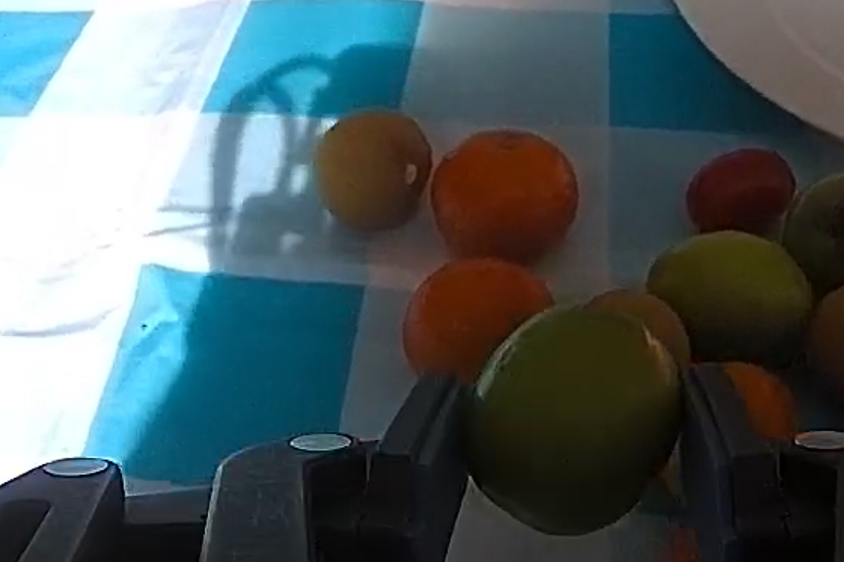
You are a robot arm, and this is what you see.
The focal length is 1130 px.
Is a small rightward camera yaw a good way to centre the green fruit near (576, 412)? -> yes
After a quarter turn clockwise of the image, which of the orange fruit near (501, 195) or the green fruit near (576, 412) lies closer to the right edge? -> the orange fruit
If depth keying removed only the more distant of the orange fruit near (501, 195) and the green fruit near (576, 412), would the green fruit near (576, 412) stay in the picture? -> yes
